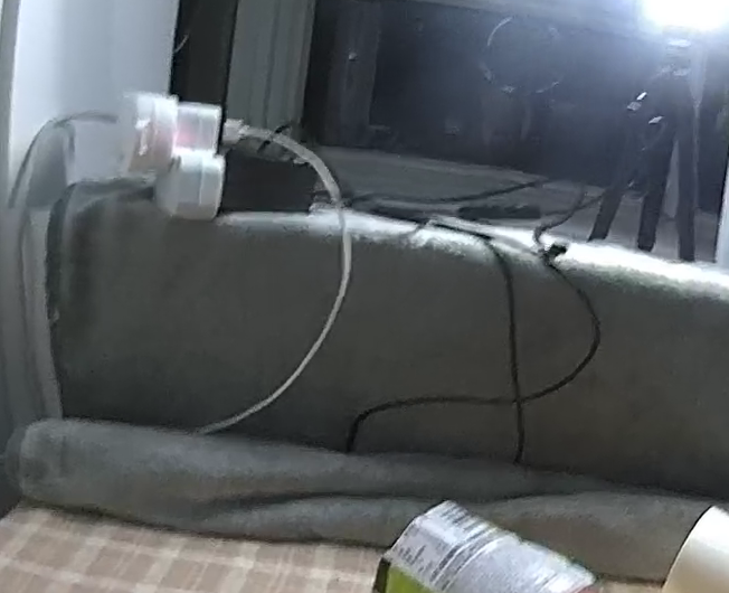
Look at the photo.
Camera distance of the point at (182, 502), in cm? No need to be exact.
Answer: I'd estimate 42 centimetres.
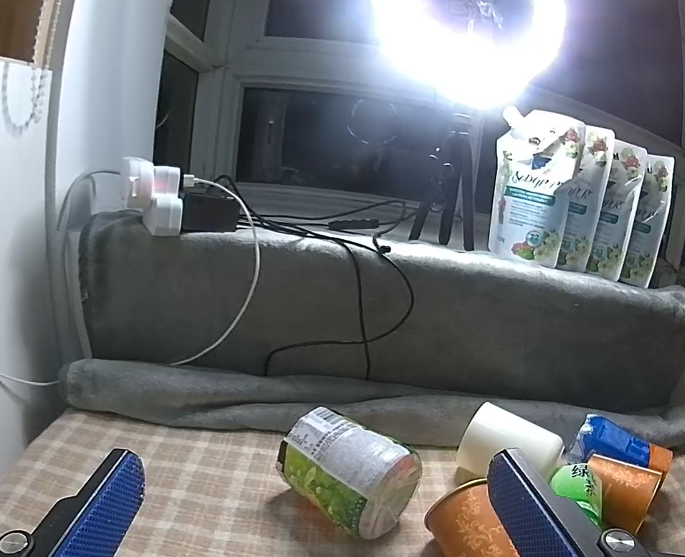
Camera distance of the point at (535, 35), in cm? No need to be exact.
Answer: I'd estimate 47 centimetres.
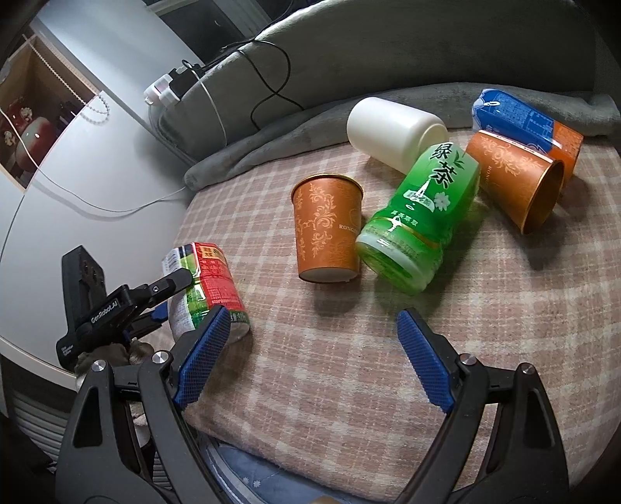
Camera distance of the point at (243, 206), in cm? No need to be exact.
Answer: I'd estimate 38 centimetres.
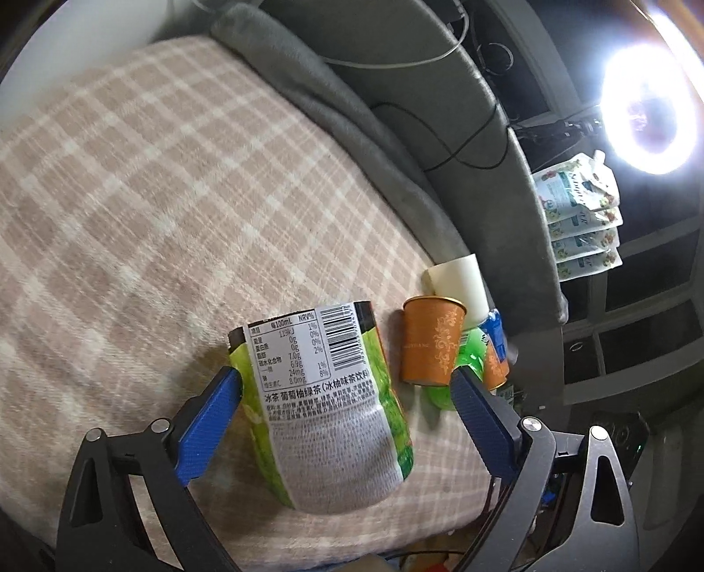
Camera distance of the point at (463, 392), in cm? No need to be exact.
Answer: I'd estimate 10 centimetres.
